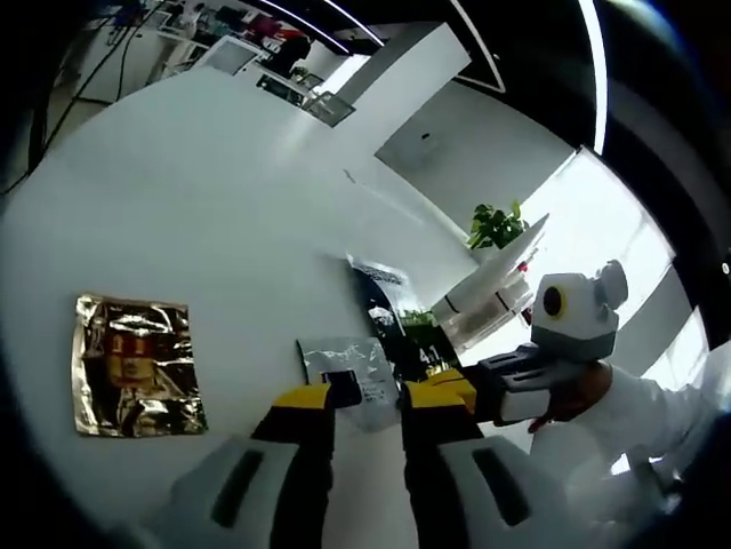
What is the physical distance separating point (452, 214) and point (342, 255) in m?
2.79

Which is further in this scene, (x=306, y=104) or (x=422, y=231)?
(x=306, y=104)

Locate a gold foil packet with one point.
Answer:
(135, 366)

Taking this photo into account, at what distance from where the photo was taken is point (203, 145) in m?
0.19

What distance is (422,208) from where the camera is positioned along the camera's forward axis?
2.859ft

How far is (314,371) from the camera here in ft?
0.42

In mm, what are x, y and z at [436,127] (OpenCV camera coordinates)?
(978, -2150, 2959)

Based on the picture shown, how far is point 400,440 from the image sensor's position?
0.424 ft

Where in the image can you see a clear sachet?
(343, 368)

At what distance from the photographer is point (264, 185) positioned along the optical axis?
22.0 cm

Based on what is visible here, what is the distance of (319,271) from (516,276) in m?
0.21

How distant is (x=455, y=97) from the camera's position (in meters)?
2.83

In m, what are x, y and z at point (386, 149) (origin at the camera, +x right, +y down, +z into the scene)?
(0.263, -1.983, 3.450)

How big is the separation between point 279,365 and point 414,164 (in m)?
3.49

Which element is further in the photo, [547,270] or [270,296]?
[547,270]

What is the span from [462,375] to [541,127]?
3451 millimetres

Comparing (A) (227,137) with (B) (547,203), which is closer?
(A) (227,137)

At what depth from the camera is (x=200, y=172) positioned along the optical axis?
6.32 inches

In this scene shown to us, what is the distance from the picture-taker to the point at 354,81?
2349 mm
